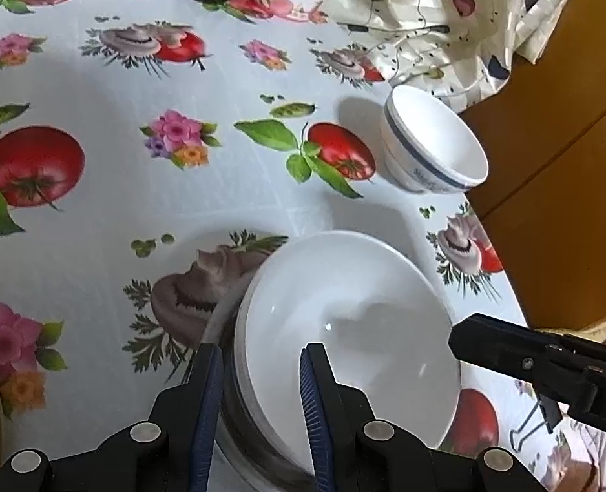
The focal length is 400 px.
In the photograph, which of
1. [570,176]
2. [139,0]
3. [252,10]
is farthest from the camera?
[570,176]

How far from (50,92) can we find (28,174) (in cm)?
8.0

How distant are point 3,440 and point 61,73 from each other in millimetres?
258

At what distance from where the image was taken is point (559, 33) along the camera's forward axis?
2.418ft

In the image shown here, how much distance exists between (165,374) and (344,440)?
0.13m

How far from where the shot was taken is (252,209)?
261 millimetres

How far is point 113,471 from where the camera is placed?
6.0 centimetres

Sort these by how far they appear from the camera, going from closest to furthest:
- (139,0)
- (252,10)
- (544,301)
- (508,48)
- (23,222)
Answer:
(23,222)
(139,0)
(252,10)
(508,48)
(544,301)

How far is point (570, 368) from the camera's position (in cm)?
12.2

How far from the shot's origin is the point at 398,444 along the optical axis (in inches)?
2.92

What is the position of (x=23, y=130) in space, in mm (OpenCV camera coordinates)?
(-181, -78, 206)

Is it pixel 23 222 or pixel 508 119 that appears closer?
pixel 23 222

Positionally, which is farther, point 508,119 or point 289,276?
point 508,119

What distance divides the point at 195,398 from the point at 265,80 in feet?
1.06

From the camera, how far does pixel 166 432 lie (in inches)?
2.90

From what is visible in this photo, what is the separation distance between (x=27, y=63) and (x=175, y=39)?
0.14 meters

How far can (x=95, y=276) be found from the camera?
0.622 feet

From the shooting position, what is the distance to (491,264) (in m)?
0.36

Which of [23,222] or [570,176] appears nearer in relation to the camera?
[23,222]

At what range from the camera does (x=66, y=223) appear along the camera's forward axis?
19.4 centimetres

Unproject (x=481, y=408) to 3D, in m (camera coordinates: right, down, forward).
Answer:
(0.143, 0.124, 0.271)

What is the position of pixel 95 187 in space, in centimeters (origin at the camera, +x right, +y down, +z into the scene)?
(-12.4, -3.6, 21.4)

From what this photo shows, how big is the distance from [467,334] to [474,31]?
0.66 meters
